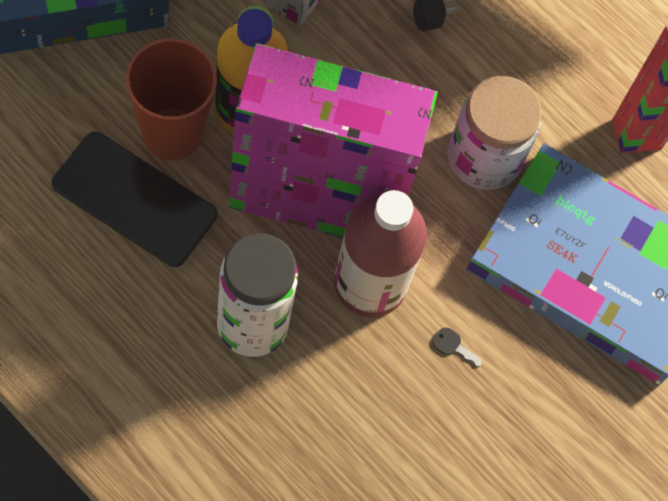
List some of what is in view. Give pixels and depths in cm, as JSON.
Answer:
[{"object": "plug", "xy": [431, 13], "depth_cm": 151.8}, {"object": "jar", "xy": [256, 294], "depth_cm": 127.8}]

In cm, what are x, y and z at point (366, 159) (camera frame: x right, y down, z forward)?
(2.6, -7.4, 130.0)

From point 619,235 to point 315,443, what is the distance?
0.339 meters

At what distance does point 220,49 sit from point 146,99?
102 millimetres

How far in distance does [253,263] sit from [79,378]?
216mm

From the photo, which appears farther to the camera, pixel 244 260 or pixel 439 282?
pixel 439 282

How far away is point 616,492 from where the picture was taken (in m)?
1.400

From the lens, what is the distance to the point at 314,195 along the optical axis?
1.392m

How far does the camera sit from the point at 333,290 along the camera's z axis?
1.444m

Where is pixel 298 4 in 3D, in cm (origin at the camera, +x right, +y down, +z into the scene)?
(-3.4, -23.2, 150.5)

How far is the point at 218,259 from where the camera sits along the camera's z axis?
1.445m

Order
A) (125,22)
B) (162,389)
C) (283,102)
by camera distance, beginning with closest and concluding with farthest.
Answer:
1. (283,102)
2. (162,389)
3. (125,22)

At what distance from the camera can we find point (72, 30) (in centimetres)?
149.0

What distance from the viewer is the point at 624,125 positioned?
149.7 centimetres

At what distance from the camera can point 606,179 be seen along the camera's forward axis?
147.5cm

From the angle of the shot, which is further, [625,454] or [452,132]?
[452,132]

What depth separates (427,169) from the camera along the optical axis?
1.496m

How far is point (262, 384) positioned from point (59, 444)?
0.183 m
